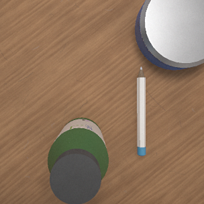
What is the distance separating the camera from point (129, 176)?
0.904ft

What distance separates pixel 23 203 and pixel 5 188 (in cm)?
2.5

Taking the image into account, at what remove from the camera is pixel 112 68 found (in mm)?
269

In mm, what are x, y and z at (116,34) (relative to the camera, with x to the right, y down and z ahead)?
(15, -72, 268)

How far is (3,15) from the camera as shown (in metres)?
0.260

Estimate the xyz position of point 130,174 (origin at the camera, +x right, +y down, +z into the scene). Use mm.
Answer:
(31, 79, 276)

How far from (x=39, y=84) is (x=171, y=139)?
0.508 ft

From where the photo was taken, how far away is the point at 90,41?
0.267m

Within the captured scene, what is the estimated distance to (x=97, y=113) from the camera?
0.271 m

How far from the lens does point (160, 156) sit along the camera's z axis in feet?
0.907

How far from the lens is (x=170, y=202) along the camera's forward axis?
27.9 centimetres

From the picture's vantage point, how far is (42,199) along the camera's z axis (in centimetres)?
27.2

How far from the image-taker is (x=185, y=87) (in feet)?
0.900

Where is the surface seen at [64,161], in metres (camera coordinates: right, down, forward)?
(-0.022, 0.034, 0.145)
